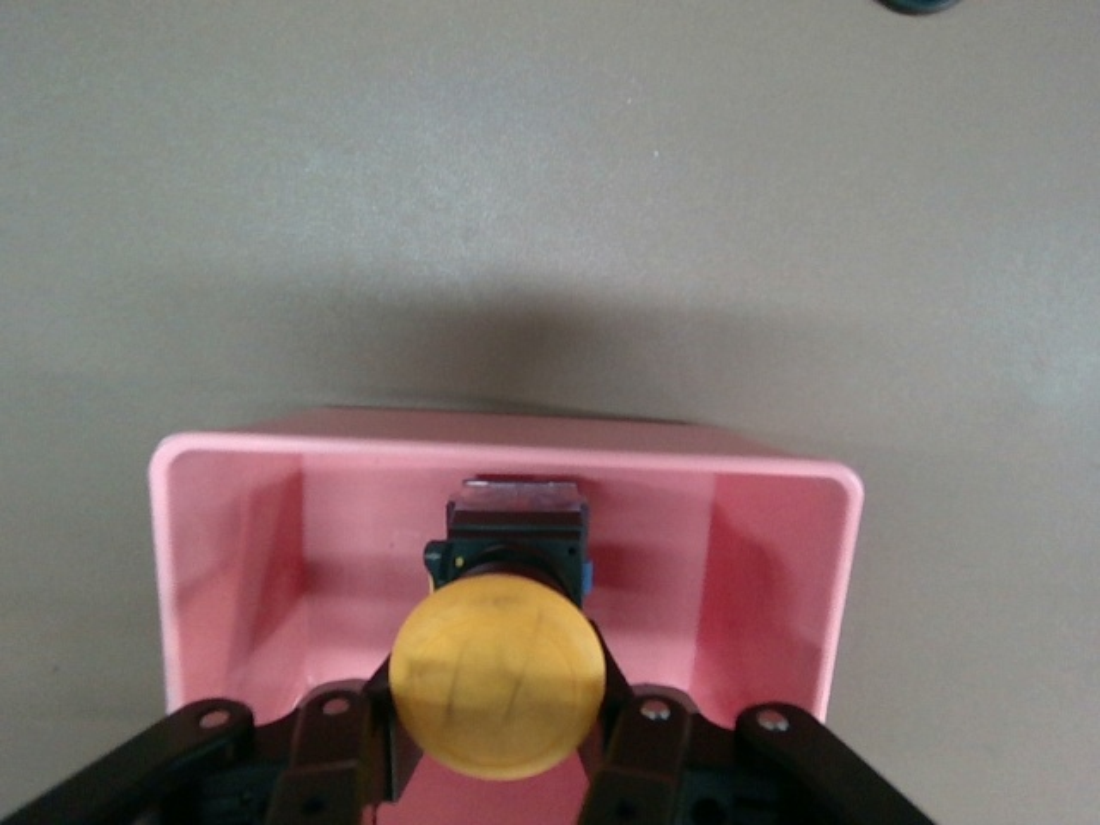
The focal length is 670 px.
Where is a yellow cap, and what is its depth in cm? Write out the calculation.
Location: (499, 657)
Edge pixels: (391, 677), (604, 677)
Size in pixels = 604 - 391 = 213 px
Physical size ≈ 3.9 cm
Depth = focal length * physical size / size in pixels = 670 * 3.9 / 213 = 12.3 cm
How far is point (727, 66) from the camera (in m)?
0.190
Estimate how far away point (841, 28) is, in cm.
19.0
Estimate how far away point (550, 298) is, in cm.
19.7
